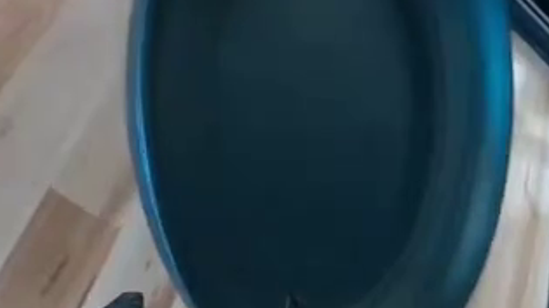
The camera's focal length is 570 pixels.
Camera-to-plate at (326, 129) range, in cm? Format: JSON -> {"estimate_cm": 21.4}
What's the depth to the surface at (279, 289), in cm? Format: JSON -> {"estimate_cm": 18.5}
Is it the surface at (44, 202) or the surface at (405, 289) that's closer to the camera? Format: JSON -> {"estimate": "surface at (405, 289)"}
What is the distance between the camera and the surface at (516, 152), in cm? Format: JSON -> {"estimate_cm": 55.9}
